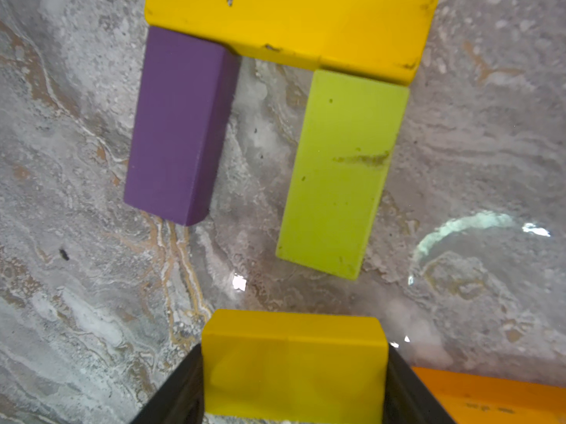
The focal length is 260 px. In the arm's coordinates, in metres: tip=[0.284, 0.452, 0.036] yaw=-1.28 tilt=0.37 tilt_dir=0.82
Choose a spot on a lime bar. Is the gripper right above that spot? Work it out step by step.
Lime bar: at (340, 172)
Going straight down, the gripper lands at: (291, 359)
Gap right in the picture: about 0.015 m
Gap up in the picture: about 0.063 m
Picture right, in the arm's axes = (cos(yaw), sin(yaw)) = (cos(-1.28), sin(-1.28)) = (0.287, -0.958)
Picture up, in the arm's axes = (-sin(yaw), cos(yaw)) = (0.958, 0.287)
Move = gap right * picture right + gap up * picture up = 0.015 * (0.287, -0.958) + 0.063 * (0.958, 0.287) = (0.065, 0.004) m
Target = tip + move = (0.284, 0.452) + (0.065, 0.004) = (0.349, 0.456) m
Length of the move = sqrt(0.065^2 + 0.004^2) = 0.065 m
Lined up (within 0.02 m)? 0.065 >= 0.02, so no
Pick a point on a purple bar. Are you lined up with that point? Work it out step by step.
Purple bar: at (179, 123)
Going straight down, the gripper lands at: (291, 359)
Gap right in the picture: about -0.040 m
Gap up in the picture: about 0.078 m
Picture right, in the arm's axes = (cos(yaw), sin(yaw)) = (cos(-1.28), sin(-1.28)) = (0.287, -0.958)
Picture up, in the arm's axes = (-sin(yaw), cos(yaw)) = (0.958, 0.287)
Move = gap right * picture right + gap up * picture up = -0.040 * (0.287, -0.958) + 0.078 * (0.958, 0.287) = (0.063, 0.061) m
Target = tip + move = (0.284, 0.452) + (0.063, 0.061) = (0.347, 0.513) m
Length of the move = sqrt(0.063^2 + 0.061^2) = 0.088 m
Lined up (within 0.02 m)? 0.088 >= 0.02, so no
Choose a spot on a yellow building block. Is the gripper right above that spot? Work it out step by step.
Yellow building block: at (293, 369)
Going straight down, the gripper lands at: (291, 359)
Gap right in the picture: about 0.002 m
Gap up in the picture: about 0.005 m (as if seen from straight overhead; perspective puts the point's pixel below the landing spot)
Picture right, in the arm's axes = (cos(yaw), sin(yaw)) = (cos(-1.28), sin(-1.28)) = (0.287, -0.958)
Picture up, in the arm's axes = (-sin(yaw), cos(yaw)) = (0.958, 0.287)
Move = gap right * picture right + gap up * picture up = 0.002 * (0.287, -0.958) + 0.005 * (0.958, 0.287) = (0.005, 0.000) m
Target = tip + move = (0.284, 0.452) + (0.005, 0.000) = (0.289, 0.452) m
Length of the move = sqrt(0.005^2 + 0.000^2) = 0.005 m
Lined up (within 0.02 m)? 0.005 < 0.02, so yes
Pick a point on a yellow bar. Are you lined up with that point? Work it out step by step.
Yellow bar: at (291, 19)
Going straight down, the gripper lands at: (291, 359)
Gap right in the picture: about -0.001 m
Gap up in the picture: about 0.106 m
Picture right, in the arm's axes = (cos(yaw), sin(yaw)) = (cos(-1.28), sin(-1.28)) = (0.287, -0.958)
Picture up, in the arm's axes = (-sin(yaw), cos(yaw)) = (0.958, 0.287)
Move = gap right * picture right + gap up * picture up = -0.001 * (0.287, -0.958) + 0.106 * (0.958, 0.287) = (0.101, 0.031) m
Target = tip + move = (0.284, 0.452) + (0.101, 0.031) = (0.385, 0.483) m
Length of the move = sqrt(0.101^2 + 0.031^2) = 0.106 m
Lined up (within 0.02 m)? 0.106 >= 0.02, so no
